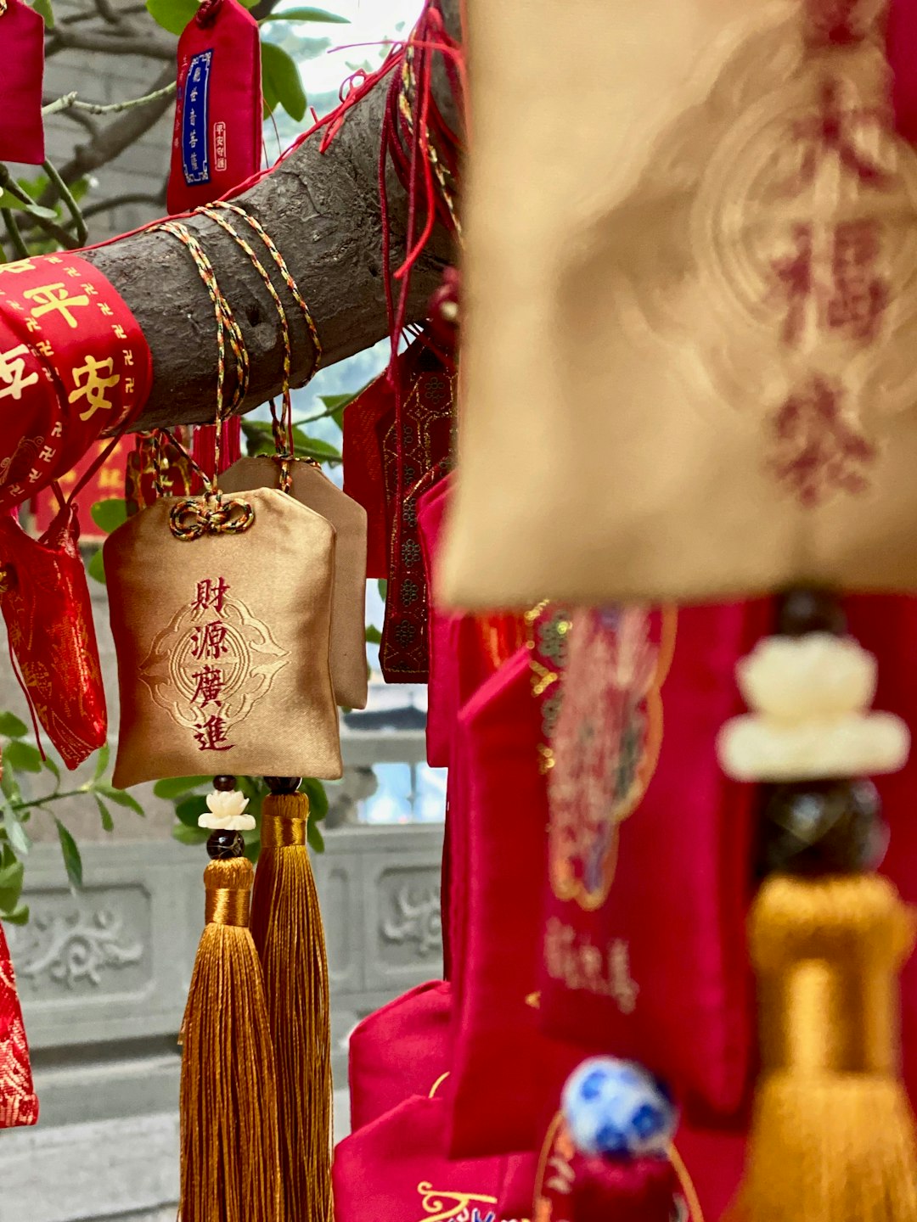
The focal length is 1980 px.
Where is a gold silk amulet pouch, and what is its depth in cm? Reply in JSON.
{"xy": [224, 638], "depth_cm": 66.5}
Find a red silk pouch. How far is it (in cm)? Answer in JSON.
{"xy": [652, 850], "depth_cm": 40.1}
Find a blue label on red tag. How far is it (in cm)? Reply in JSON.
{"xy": [197, 121], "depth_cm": 72.2}
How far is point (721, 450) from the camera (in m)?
0.37
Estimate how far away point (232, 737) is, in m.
0.66
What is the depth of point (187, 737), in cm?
66.6
